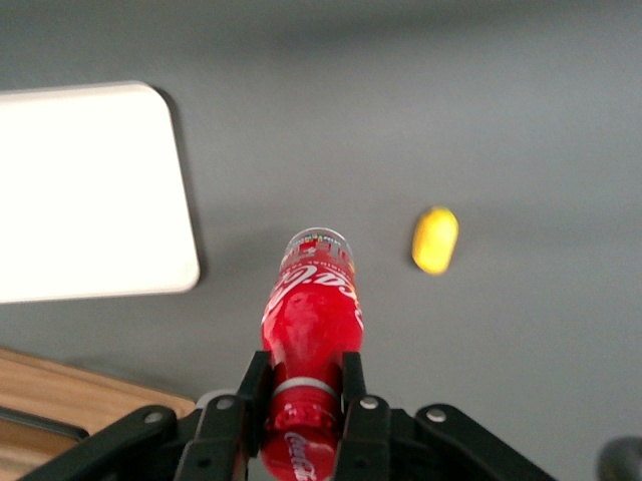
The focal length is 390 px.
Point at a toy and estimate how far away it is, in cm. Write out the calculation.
Location: (435, 241)
Edge pixels: (426, 272), (443, 206)
Apparent span = √((443 − 426)² + (272 − 206)²) = 68 px
Physical span ≈ 8.5 cm
Distance from the camera = focal length × physical span / apparent span = 390 × 8.5 / 68 = 48.8 cm
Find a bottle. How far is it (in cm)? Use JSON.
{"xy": [311, 341], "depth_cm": 15.6}
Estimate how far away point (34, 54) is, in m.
0.441
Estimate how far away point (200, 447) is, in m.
0.084
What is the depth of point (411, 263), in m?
0.525
